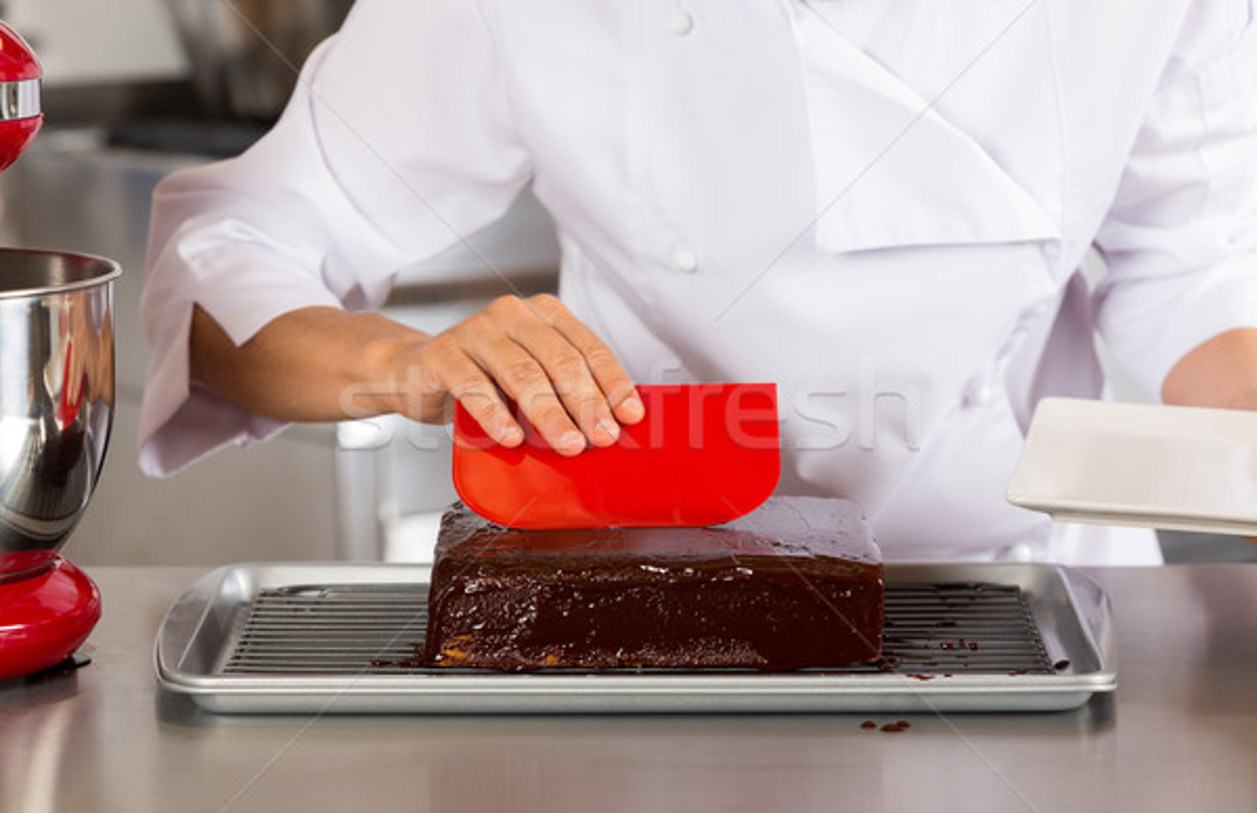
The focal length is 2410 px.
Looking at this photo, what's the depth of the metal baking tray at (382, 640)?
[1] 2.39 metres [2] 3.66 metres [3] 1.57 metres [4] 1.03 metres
4
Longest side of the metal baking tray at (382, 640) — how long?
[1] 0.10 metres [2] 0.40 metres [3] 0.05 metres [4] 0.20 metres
2
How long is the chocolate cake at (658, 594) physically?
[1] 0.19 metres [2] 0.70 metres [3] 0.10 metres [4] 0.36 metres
1
